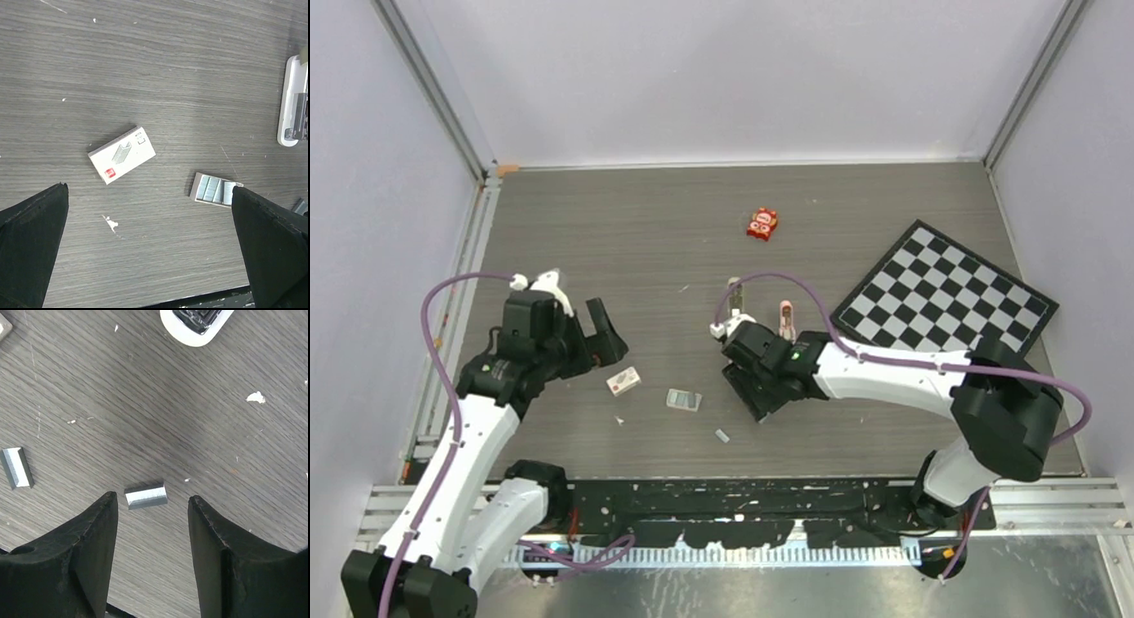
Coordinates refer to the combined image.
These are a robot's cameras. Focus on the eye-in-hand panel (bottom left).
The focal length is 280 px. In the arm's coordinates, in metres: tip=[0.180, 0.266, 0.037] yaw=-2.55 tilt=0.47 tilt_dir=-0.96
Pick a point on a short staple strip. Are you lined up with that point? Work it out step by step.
Short staple strip: pixel (146, 495)
Where the gripper would land: (153, 478)
Offset right in the image ≈ -0.004 m
Offset up in the image ≈ -0.011 m
Image right, in the arm's axes = (cos(yaw), sin(yaw)) = (cos(-2.55), sin(-2.55)) = (-0.830, -0.558)
Image up, in the arm's axes = (-sin(yaw), cos(yaw)) = (0.558, -0.830)
Move = offset right * image right + offset up * image up = -0.004 * (-0.830, -0.558) + (-0.011) * (0.558, -0.830) = (-0.003, 0.011) m
Goal = tip + move = (0.180, 0.266) + (-0.003, 0.011) = (0.177, 0.277) m
Distance to move = sqrt((-0.003)^2 + 0.011^2) = 0.011 m
Lined up (within 0.02 m)? 0.011 < 0.02, so yes
